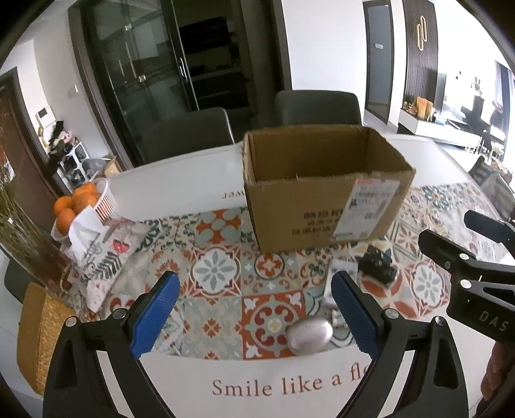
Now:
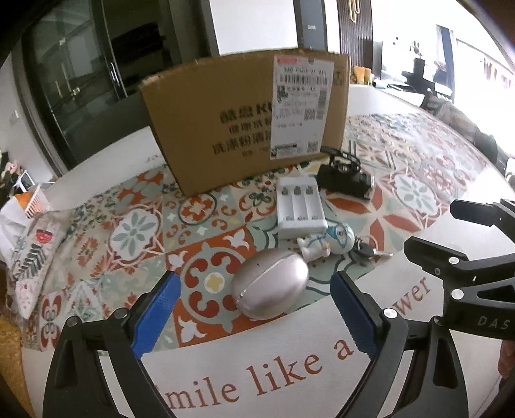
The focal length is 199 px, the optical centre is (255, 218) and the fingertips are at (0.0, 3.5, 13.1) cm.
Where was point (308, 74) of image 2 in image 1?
[377, 190]
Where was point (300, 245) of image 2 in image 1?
[332, 315]
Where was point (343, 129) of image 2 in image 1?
[391, 223]
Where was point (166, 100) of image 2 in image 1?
[267, 198]
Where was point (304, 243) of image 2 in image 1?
[335, 314]
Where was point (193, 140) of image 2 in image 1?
[280, 225]
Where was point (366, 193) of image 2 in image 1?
[389, 283]
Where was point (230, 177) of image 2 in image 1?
[297, 246]
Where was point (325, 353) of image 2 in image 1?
[326, 379]
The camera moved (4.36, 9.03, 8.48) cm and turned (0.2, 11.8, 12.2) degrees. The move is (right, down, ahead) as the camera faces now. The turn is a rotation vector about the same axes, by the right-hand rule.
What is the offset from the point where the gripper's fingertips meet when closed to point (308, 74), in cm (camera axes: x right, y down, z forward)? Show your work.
Same point in image 1: (377, 190)
Lens distortion: too large to triangulate
Estimated depth ~ 16.4 cm
Right of the camera ~ 5.7 cm
Down from the camera ~ -15.4 cm
From the fingertips = (right, down, depth) - fingertips = (5.7, -15.4, 16.4) - (0.0, 3.5, 13.1) = (5.7, -18.9, 3.3) cm
Would the fingertips close on that exact spot? no
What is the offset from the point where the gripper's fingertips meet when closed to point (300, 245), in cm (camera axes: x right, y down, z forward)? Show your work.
Same point in image 1: (332, 315)
Lens distortion: too large to triangulate
Estimated depth ~ 16.7 cm
Right of the camera = (x - centre x) * depth / focal length = (300 - 255) * 16.7 / 199 = 3.8 cm
Down from the camera = (y - centre y) * depth / focal length = (245 - 218) * 16.7 / 199 = 2.3 cm
From the fingertips = (right, down, depth) - fingertips = (3.8, 2.3, 16.7) - (0.0, 3.5, 13.1) = (3.8, -1.2, 3.6) cm
Would the fingertips close on that exact spot? no
